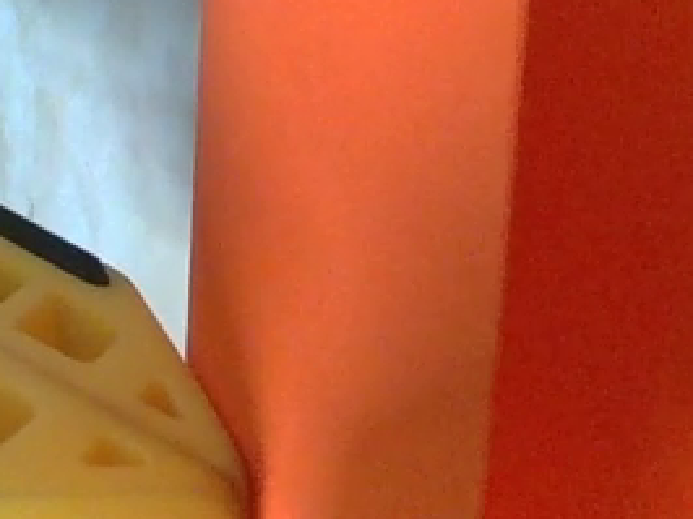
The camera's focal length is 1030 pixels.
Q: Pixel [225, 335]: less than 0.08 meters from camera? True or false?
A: false
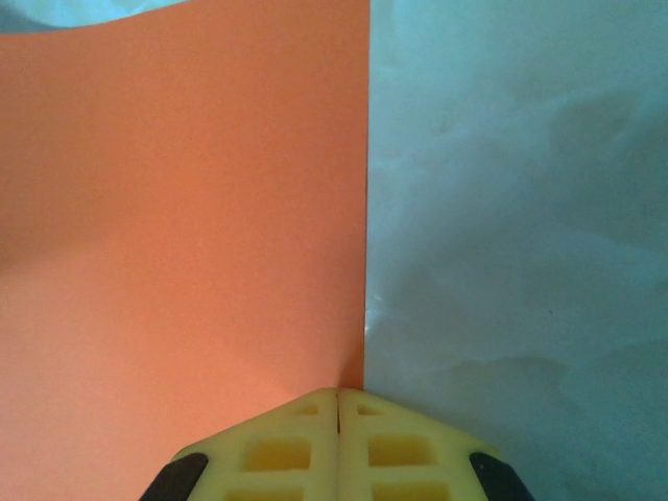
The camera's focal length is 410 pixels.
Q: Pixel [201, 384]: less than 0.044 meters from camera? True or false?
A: false
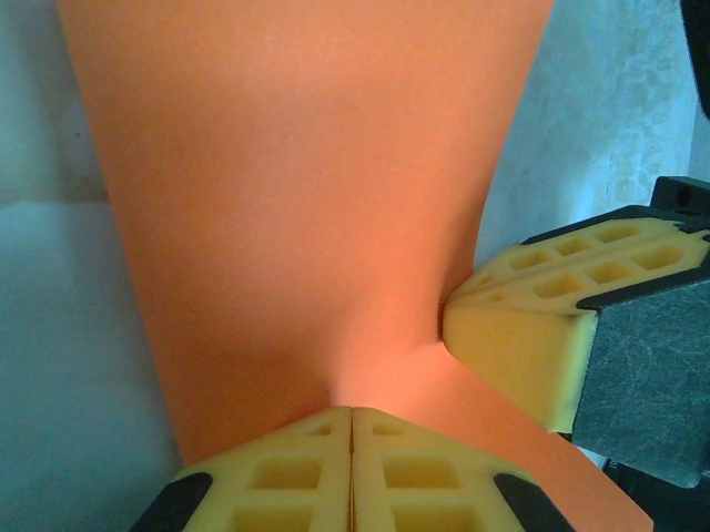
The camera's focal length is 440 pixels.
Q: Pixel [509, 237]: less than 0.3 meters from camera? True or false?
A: true
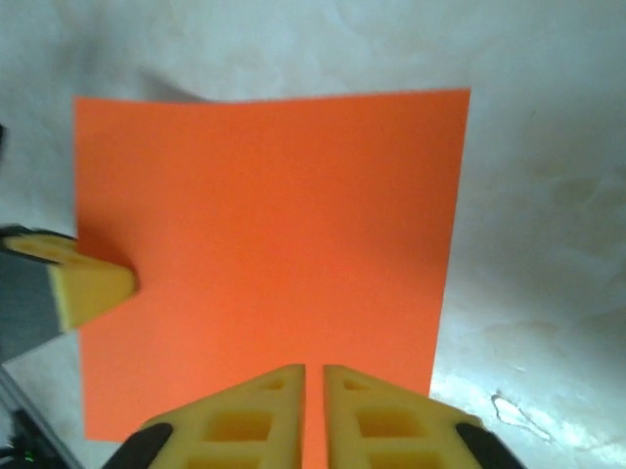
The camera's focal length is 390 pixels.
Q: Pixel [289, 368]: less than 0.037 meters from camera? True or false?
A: false
